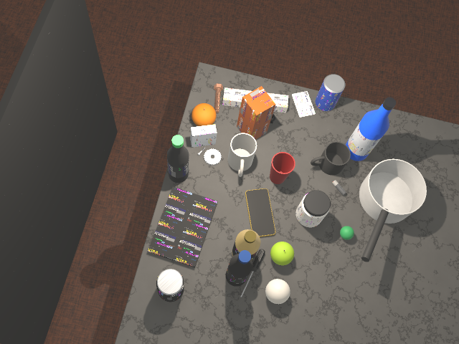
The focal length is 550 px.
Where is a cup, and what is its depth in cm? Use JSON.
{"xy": [282, 165], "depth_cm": 163.2}
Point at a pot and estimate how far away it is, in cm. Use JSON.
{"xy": [391, 194], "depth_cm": 165.9}
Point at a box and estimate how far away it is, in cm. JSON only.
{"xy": [255, 113], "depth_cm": 152.2}
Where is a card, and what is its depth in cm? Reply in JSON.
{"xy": [303, 104], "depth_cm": 175.6}
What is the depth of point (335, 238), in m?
1.598
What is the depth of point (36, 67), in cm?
141.4
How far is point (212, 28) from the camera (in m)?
2.718
